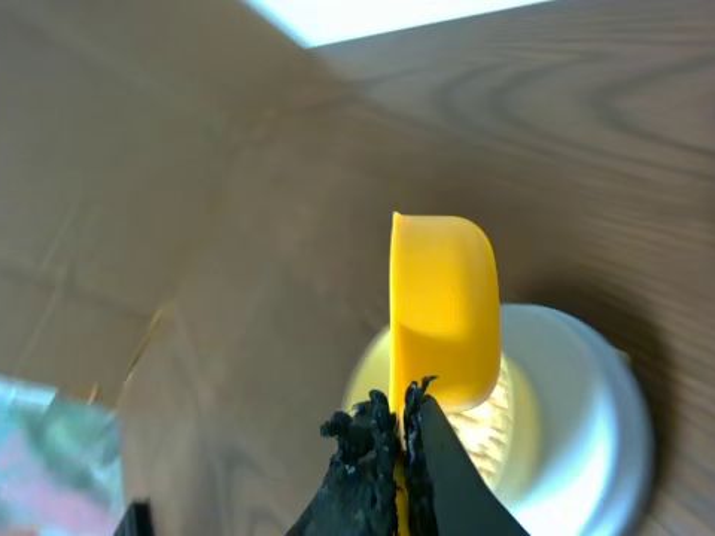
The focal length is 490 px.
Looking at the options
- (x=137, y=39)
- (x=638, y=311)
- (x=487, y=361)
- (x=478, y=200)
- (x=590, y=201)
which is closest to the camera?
(x=487, y=361)

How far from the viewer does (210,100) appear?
34.99 inches

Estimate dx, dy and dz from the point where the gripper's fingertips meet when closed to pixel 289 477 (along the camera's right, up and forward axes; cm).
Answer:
(-6.8, -16.0, 35.8)

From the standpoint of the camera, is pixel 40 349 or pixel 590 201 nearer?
pixel 590 201

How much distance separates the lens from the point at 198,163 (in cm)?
91.2

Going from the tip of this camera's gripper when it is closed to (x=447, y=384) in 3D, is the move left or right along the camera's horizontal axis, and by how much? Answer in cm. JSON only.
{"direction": "right", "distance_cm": 1.9}

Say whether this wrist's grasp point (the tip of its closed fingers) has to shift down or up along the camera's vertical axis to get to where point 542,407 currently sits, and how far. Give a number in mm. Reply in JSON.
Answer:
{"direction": "down", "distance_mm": 37}

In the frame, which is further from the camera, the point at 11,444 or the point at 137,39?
the point at 11,444

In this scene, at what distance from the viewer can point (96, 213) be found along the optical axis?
34.06 inches

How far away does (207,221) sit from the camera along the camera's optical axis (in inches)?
37.38

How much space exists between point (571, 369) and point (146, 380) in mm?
813

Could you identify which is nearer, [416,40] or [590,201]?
[590,201]

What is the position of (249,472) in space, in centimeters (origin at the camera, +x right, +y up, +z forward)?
(-11.2, -21.3, 51.0)

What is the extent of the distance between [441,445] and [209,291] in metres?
0.785

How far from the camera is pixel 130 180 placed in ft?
2.862

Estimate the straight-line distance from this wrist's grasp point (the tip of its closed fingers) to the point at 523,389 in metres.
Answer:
0.162

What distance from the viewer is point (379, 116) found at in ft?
1.957

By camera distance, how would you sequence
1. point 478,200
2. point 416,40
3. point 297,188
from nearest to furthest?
point 478,200
point 416,40
point 297,188

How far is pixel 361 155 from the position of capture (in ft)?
1.953

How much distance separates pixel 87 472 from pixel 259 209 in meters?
0.681

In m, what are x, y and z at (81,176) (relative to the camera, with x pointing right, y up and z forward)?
(-0.466, 0.155, 0.839)

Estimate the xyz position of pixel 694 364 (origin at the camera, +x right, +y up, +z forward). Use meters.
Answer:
(0.170, -0.048, 0.233)

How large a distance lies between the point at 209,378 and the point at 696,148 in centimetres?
61.4

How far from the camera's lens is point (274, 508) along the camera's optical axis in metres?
0.453

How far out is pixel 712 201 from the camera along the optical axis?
0.839ft

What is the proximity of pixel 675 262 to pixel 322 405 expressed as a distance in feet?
1.042

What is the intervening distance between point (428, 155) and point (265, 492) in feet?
1.207
